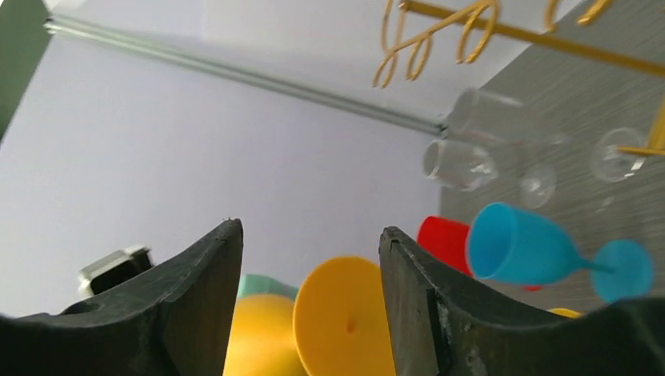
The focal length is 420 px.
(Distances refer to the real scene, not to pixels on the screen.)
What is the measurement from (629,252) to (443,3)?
478 millimetres

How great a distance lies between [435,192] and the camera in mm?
1030

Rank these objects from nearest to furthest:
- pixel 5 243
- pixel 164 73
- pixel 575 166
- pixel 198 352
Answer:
pixel 198 352
pixel 575 166
pixel 5 243
pixel 164 73

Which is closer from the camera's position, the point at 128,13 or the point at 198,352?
the point at 198,352

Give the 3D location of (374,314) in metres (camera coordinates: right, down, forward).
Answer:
(0.021, 0.064, 0.215)

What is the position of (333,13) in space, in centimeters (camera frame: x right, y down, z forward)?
(0.2, -32.4, 77.9)

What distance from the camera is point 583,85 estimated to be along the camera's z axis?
602 millimetres

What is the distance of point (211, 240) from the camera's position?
0.399 ft

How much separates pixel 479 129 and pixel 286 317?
30.9 cm

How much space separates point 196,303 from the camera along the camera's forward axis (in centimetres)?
9.1

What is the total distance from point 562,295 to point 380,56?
0.558 m

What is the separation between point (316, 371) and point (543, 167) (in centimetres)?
55.6

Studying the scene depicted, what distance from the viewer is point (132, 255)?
363 mm

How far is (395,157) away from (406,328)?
37.94 inches

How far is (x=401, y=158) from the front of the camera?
105.2 centimetres

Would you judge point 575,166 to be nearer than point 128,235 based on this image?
Yes

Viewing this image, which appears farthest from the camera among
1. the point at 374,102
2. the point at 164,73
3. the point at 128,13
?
the point at 374,102

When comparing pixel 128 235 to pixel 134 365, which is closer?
pixel 134 365

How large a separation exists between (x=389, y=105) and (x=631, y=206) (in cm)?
63.0

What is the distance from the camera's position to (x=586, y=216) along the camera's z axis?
1.784 feet

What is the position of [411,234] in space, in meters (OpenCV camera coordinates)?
(0.186, 0.109, 1.001)

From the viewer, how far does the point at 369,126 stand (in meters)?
1.053

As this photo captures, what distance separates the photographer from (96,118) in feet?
2.888
